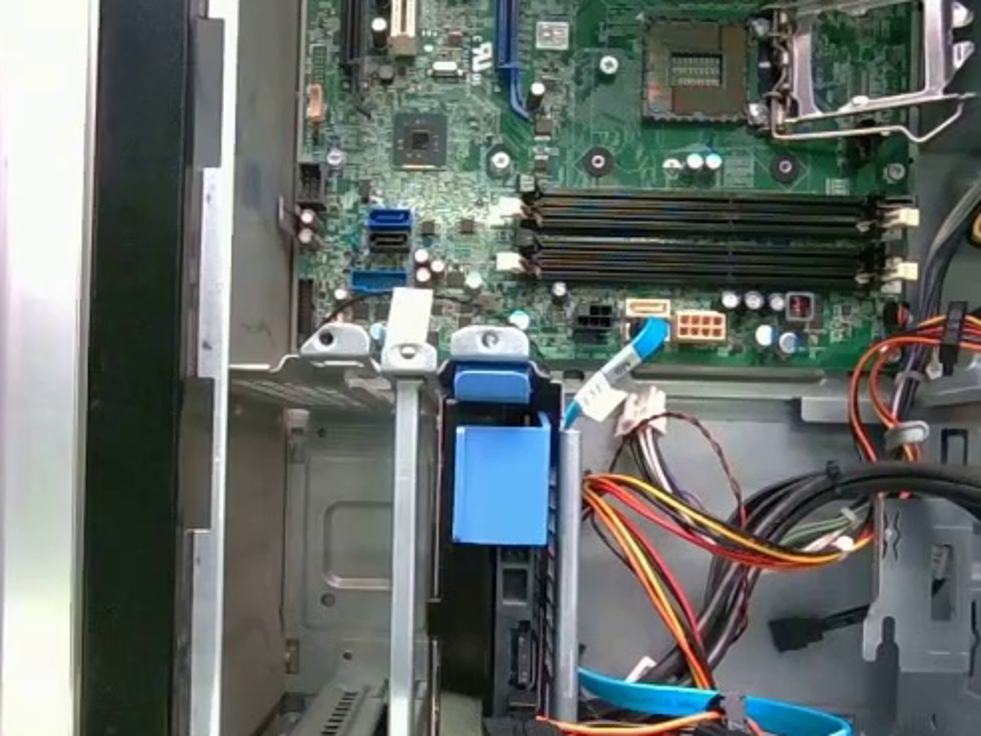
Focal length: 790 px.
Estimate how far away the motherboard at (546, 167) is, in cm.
31.7
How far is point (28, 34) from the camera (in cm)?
33.8
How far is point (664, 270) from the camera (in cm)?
31.1
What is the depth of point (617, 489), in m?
0.271
